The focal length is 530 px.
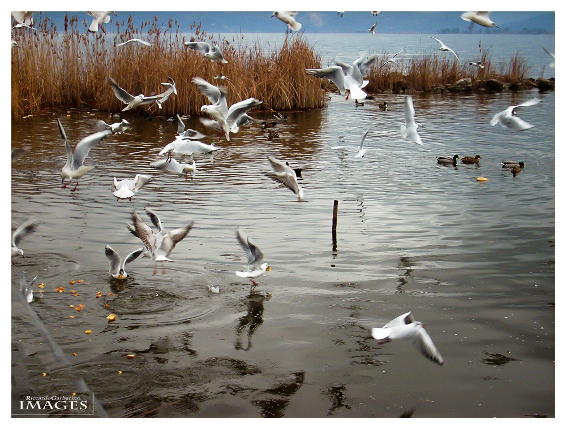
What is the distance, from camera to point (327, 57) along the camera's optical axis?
1224 inches

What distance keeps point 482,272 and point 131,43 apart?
12370mm

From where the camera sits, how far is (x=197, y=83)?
5.42 meters

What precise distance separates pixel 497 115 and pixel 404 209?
2348mm

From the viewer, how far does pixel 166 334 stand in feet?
14.1

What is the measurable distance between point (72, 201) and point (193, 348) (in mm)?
4493

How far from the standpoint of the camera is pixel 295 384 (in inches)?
147

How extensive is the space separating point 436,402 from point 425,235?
3.24 meters

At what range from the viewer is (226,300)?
4898 millimetres

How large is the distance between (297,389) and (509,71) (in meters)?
22.3

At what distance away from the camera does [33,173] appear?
29.6 ft

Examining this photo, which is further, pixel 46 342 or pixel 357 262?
pixel 357 262

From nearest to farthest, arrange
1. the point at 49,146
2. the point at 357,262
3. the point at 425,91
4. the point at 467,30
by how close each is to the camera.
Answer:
the point at 357,262 < the point at 467,30 < the point at 49,146 < the point at 425,91

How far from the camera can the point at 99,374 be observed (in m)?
3.79

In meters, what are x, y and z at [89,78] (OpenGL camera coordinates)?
(-5.63, 3.96, -15.38)

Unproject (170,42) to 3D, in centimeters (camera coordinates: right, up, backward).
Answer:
(-315, 483, -1482)

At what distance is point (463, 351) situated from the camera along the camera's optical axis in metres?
4.15

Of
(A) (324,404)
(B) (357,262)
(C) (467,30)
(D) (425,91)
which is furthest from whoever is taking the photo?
(D) (425,91)

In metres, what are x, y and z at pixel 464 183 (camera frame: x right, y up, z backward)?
(3.06, 0.52, -8.88)

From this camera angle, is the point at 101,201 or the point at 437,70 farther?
the point at 437,70

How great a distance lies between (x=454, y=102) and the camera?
60.3ft

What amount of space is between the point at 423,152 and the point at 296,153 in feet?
8.80

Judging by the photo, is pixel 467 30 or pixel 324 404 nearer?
pixel 324 404
